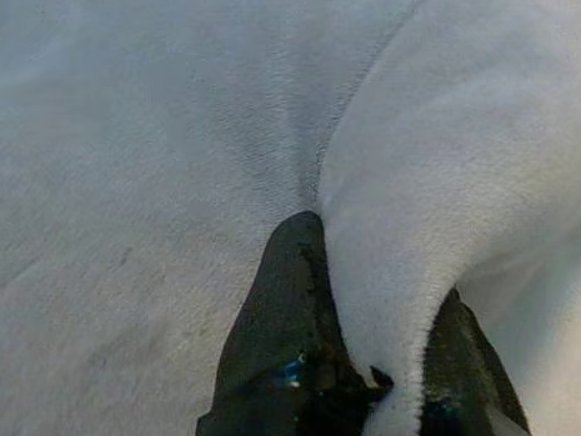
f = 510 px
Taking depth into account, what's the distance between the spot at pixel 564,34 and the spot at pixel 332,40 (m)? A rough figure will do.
0.04 m.

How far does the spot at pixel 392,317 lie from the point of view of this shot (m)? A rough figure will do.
0.06 m.

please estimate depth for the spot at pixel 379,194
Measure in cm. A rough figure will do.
7 cm.

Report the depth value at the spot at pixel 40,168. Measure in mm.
105 mm.

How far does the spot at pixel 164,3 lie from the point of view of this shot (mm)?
120 mm.

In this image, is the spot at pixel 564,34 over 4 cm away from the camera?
Yes.

